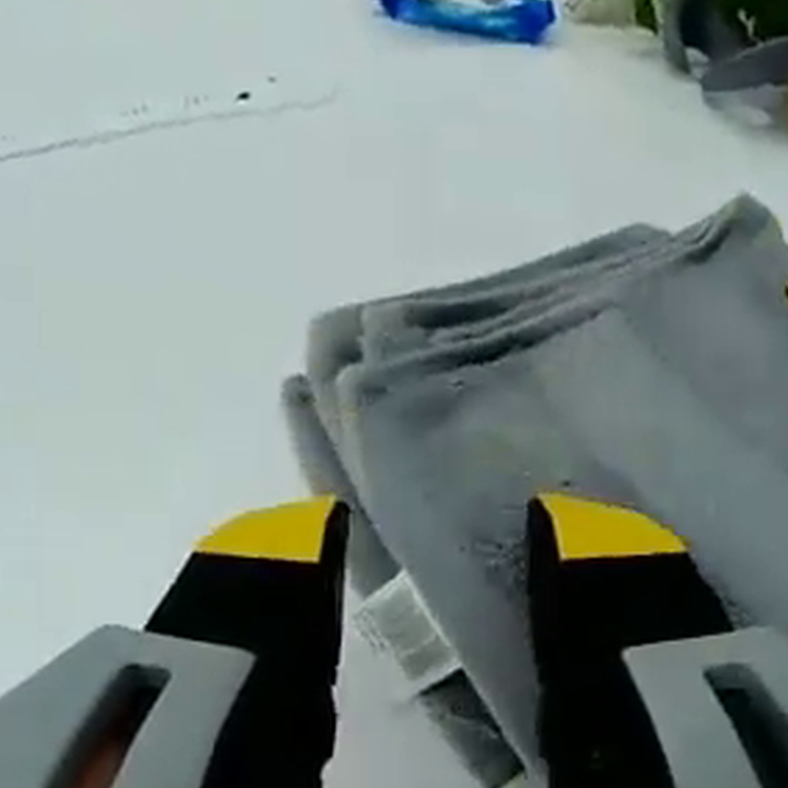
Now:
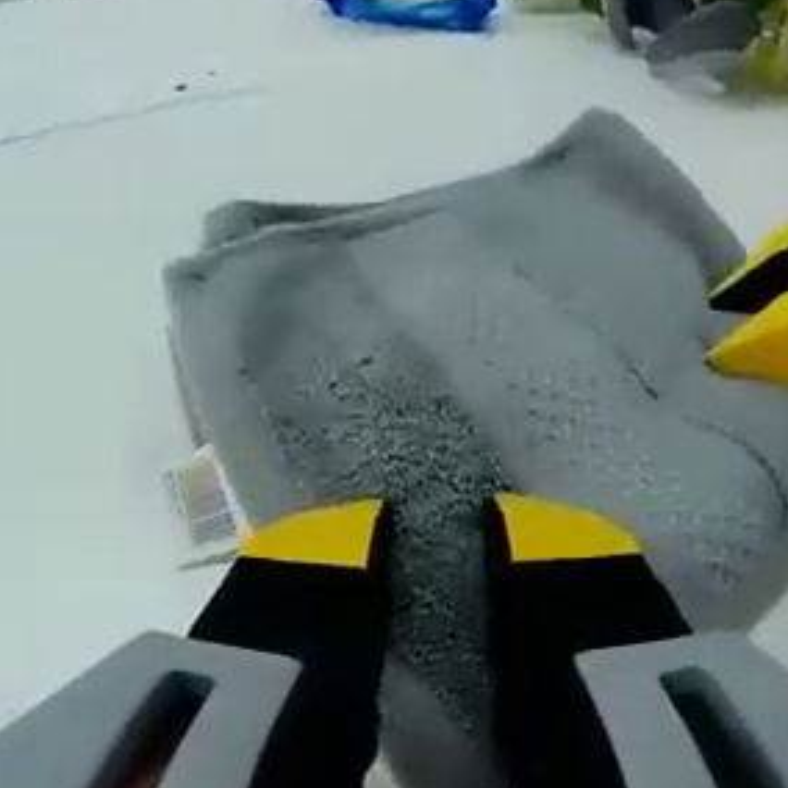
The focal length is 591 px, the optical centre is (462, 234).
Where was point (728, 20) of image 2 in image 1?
[785, 58]
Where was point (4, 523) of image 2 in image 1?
[126, 606]
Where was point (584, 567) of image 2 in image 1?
on the gripper
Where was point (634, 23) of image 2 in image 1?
[688, 44]
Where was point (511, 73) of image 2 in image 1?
[574, 95]
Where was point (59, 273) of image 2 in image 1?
[141, 317]
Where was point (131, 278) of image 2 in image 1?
[225, 329]
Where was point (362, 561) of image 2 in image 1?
on the gripper
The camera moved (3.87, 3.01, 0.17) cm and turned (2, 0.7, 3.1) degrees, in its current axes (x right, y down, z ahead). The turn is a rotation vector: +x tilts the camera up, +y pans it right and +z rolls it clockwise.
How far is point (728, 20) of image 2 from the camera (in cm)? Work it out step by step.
Match in image 1: (785, 58)
Lens distortion: too large to triangulate
Estimated depth: about 44.5 cm
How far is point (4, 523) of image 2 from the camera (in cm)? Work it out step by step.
Match in image 1: (126, 606)
Lens distortion: too large to triangulate
Estimated depth: about 10.9 cm
